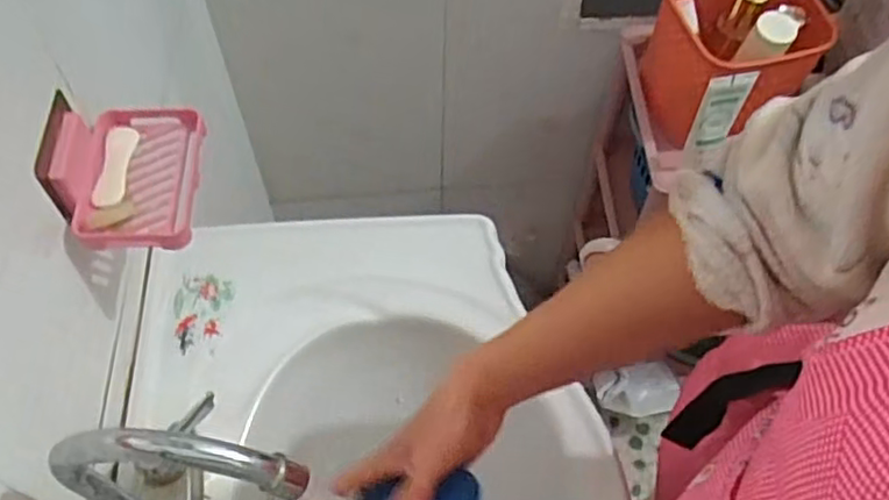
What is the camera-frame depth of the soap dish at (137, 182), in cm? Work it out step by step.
Edges: (34, 169), (200, 169)
Real span parallel to the image plane ≈ 12.4 cm
Apparent span = 200 - 34 = 166 px
Focal length ≈ 730 px
Depth = focal length · real span / apparent span = 730 · 12.4 / 166 = 54.5 cm
